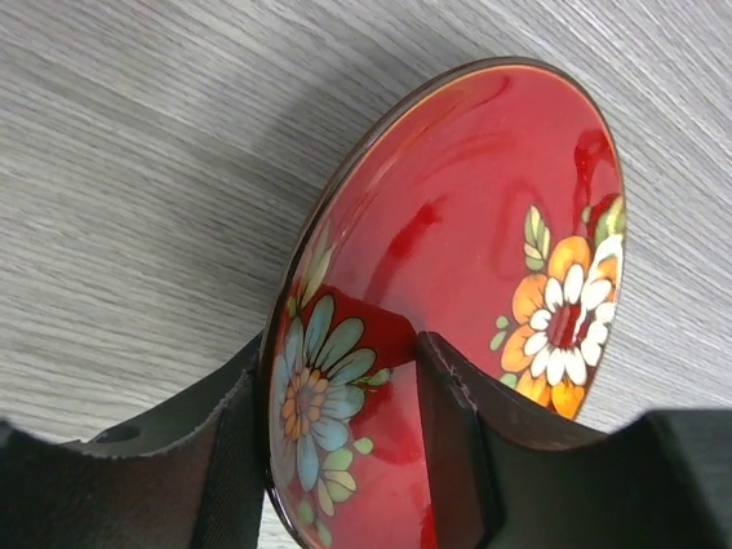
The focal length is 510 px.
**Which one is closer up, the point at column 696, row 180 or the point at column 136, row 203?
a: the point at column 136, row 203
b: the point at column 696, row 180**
a

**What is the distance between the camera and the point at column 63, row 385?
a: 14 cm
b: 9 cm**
a

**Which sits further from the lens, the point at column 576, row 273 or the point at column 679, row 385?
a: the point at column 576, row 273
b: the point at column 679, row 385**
b

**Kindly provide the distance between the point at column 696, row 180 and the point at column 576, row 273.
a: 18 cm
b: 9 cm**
b

